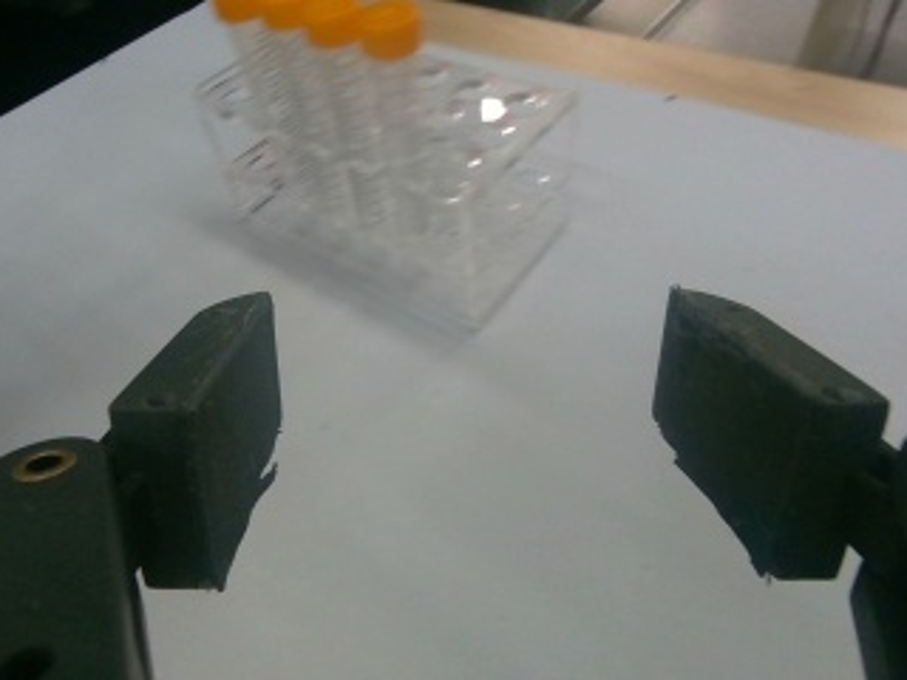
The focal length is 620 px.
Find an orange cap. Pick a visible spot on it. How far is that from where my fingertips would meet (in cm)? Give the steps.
Where the fingertips would meet: pixel (473, 387), depth ≈ 11.2 cm
Orange cap: pixel (392, 41), depth ≈ 19.6 cm
Forward = object depth − fingertip depth = 19.6 − 11.2 = 8.4 cm
Right of the fingertips ≈ -1.9 cm
Down from the fingertips ≈ -10.5 cm
Total distance = √(forward² + right² + down²) = √(8.4² + (-1.9)² + (-10.5)²) = 13.6 cm
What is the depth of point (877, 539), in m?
0.069
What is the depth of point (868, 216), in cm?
28.7
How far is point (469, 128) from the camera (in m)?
0.241
